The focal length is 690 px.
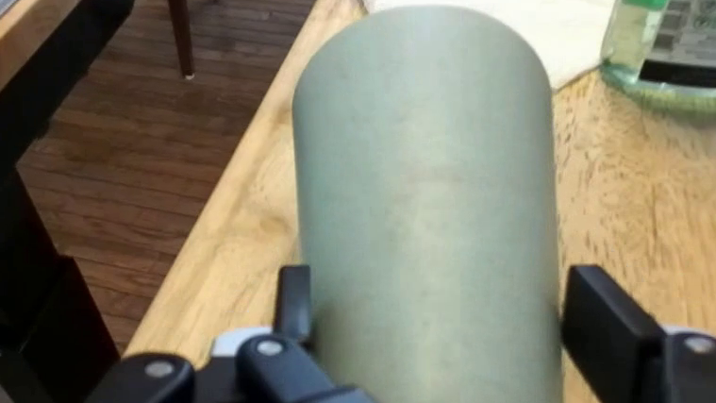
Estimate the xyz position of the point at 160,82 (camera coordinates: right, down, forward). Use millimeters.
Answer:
(-534, -321, 1852)

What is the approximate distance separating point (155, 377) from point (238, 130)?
164.0 centimetres

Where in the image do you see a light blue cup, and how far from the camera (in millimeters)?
(430, 205), 149 millimeters

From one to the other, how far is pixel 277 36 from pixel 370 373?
194.0cm

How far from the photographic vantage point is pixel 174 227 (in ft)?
4.91

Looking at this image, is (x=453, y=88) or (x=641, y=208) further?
(x=641, y=208)

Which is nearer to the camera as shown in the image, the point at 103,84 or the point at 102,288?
the point at 102,288

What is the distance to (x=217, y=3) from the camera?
6.965 ft

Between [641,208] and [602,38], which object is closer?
[641,208]

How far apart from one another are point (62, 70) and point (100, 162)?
119.0 centimetres

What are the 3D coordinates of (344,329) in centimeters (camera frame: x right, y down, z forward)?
(-0.3, 2.7, 14.4)

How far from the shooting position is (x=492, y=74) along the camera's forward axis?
167 mm

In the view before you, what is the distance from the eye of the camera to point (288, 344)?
122mm

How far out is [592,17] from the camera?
368 millimetres

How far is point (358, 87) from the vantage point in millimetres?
166

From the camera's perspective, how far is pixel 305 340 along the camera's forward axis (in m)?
0.13

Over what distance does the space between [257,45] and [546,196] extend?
188.1cm

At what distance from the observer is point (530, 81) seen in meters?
0.17
